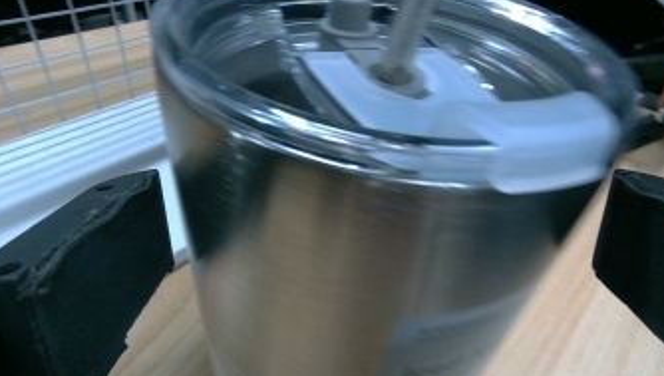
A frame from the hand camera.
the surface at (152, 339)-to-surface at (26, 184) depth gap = 53mm
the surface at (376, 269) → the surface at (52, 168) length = 262mm
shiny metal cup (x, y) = (358, 255)
